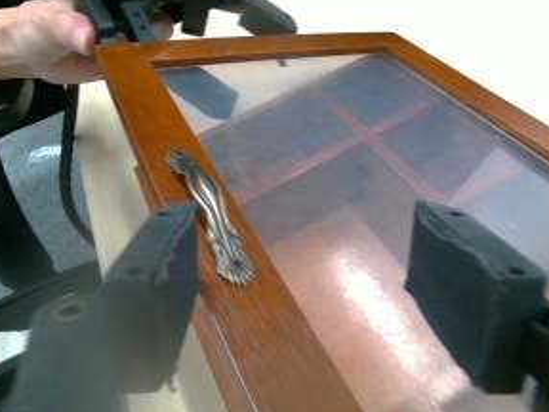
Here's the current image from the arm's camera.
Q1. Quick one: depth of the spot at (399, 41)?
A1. Approximately 28.7 centimeters.

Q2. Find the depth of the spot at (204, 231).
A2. I'd say 14.4 centimeters.

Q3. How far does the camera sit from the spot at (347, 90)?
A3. Maybe 24.7 centimeters.

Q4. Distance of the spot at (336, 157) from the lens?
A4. Maybe 21.0 centimeters.

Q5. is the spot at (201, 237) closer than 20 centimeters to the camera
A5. yes

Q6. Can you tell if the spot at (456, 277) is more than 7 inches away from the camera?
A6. no

